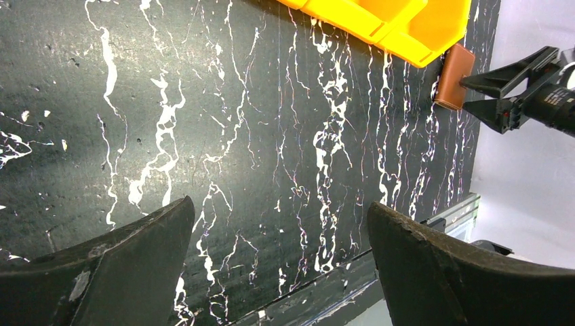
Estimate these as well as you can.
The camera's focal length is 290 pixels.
<question>What's the depth of the point at (290, 131) in this frame? In inches, please.</question>
<answer>Roughly 13.4in</answer>
<question>The point at (184, 29) — depth? In inches, please.</question>
<answer>Roughly 9.8in</answer>
<question>Which is nearer in depth, the point at (60, 210) or the point at (301, 213)?</question>
<answer>The point at (60, 210)</answer>
<question>Which is farther out, the point at (510, 220) or the point at (483, 312)?</question>
<answer>The point at (510, 220)</answer>
